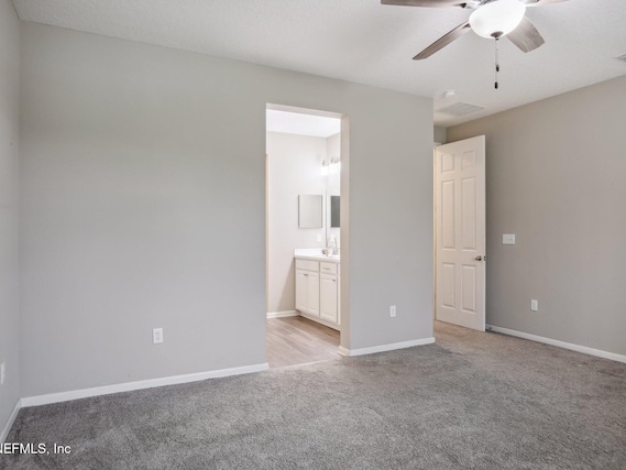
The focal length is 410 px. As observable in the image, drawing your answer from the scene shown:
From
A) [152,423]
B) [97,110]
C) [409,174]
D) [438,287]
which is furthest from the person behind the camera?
[438,287]

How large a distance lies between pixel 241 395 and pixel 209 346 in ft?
1.72

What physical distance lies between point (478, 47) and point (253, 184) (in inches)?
80.5

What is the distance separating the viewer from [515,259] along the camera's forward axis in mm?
4685

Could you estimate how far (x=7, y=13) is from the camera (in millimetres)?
2327

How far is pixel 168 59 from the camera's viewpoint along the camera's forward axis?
3089 millimetres

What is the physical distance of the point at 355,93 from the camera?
12.8 feet

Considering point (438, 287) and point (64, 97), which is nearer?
point (64, 97)

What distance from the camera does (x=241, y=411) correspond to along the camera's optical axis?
2.61m

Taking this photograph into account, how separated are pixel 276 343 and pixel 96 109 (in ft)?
8.83

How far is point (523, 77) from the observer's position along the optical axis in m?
3.77

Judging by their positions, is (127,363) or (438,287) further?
(438,287)

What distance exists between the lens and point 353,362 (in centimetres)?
363

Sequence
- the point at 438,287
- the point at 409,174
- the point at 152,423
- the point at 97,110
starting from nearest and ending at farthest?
1. the point at 152,423
2. the point at 97,110
3. the point at 409,174
4. the point at 438,287

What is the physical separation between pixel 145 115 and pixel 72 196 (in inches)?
31.1

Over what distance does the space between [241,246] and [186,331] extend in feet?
2.61

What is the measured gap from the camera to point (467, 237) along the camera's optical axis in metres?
4.97

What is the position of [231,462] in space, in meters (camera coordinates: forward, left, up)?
(2.02, 0.41, -1.14)

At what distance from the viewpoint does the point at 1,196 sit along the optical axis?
88.1 inches

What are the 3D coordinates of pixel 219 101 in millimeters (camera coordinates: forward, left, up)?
(3263, 754, 1072)

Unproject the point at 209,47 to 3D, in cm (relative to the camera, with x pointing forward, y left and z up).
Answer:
(310, 79, 143)

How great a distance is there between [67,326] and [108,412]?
655mm

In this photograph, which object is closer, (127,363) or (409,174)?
(127,363)
